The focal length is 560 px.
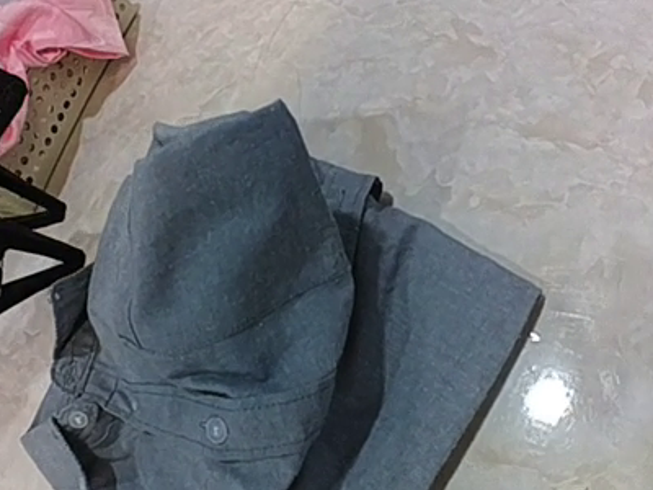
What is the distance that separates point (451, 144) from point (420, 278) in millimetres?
93

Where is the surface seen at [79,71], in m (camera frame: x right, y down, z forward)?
(-0.258, -0.184, 0.526)

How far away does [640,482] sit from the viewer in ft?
0.672

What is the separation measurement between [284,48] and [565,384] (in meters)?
0.326

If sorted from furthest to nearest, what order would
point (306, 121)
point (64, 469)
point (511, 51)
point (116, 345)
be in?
point (306, 121) > point (511, 51) > point (64, 469) > point (116, 345)

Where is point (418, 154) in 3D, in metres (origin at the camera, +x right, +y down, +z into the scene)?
(0.055, -0.054, 0.329)

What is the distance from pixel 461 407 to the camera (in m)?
0.239

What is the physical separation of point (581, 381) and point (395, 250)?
0.114 meters

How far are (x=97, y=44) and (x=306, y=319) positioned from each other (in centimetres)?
40.3

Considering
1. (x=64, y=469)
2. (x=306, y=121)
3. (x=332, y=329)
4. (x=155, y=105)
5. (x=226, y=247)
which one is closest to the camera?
(x=226, y=247)

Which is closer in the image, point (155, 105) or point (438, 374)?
point (438, 374)

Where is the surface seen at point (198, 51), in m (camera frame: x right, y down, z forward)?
(-0.117, -0.180, 0.486)

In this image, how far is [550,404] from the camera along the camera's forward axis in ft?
0.784

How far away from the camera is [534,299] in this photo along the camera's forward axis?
24.9 centimetres

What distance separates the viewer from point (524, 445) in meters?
0.237

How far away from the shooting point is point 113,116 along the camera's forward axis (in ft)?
1.666

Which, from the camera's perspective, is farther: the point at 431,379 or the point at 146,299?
the point at 431,379

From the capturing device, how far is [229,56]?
1.508ft

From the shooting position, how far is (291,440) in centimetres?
22.1

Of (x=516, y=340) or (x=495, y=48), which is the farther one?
(x=495, y=48)

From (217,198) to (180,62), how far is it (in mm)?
332

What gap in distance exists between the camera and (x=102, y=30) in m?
0.504

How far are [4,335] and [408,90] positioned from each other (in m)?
0.412
